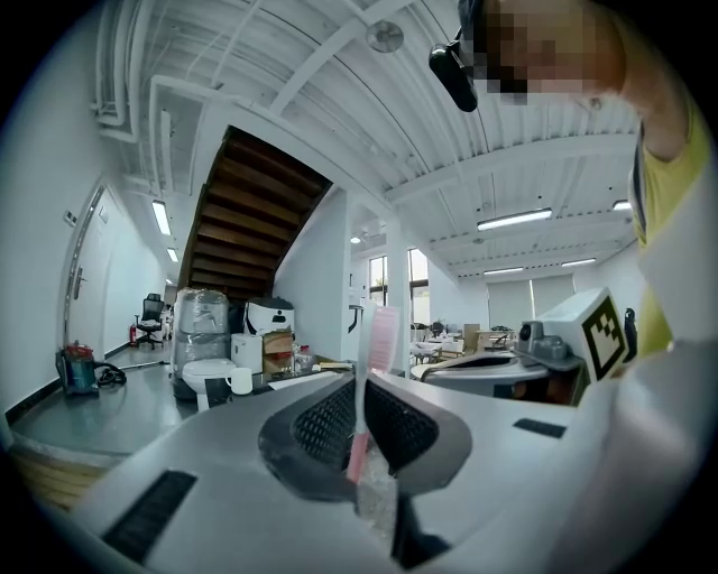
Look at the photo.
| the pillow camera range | Can't see any pillow |
| cup (x, y) | (240, 381) |
